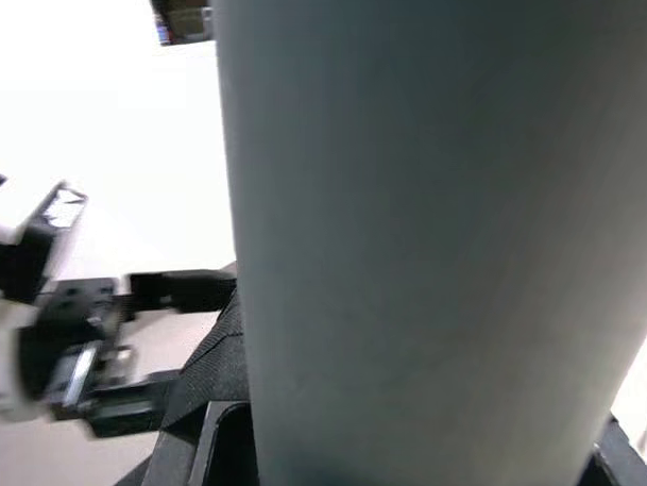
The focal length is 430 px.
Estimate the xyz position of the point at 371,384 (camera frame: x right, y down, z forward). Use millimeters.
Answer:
(6, 18, 54)

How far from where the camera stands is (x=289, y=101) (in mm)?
44

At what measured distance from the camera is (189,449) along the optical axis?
6.2 cm

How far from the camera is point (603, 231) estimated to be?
44 millimetres

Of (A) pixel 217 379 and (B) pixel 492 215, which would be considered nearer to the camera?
(B) pixel 492 215

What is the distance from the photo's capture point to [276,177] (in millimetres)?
48

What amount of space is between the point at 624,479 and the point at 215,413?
0.195 ft

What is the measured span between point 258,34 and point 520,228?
0.033 metres

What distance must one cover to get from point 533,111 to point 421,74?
0.036 feet

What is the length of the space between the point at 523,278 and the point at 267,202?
2.9 centimetres

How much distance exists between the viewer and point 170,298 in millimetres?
238

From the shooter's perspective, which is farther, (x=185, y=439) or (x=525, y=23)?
(x=185, y=439)

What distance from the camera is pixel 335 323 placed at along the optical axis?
0.051 metres

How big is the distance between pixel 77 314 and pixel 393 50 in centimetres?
19.7

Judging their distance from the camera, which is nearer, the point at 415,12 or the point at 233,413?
the point at 415,12

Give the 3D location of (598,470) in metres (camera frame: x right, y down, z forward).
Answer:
(0.040, 0.033, 0.063)

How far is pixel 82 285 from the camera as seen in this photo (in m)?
0.209

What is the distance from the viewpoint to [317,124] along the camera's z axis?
4.3cm

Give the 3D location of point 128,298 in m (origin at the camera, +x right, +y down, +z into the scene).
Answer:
(-0.102, 0.029, 0.223)

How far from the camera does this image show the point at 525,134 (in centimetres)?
4.0

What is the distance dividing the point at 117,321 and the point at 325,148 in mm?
197
